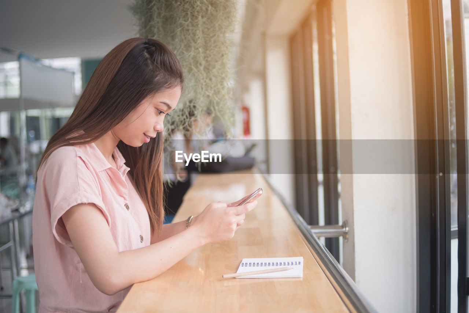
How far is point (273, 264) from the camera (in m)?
1.067
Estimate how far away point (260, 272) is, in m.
1.002
